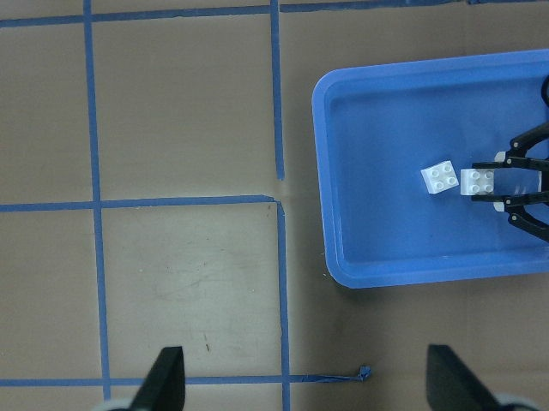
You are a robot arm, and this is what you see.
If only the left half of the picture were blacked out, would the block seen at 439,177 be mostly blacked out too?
No.
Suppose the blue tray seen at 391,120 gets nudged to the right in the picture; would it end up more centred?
No.
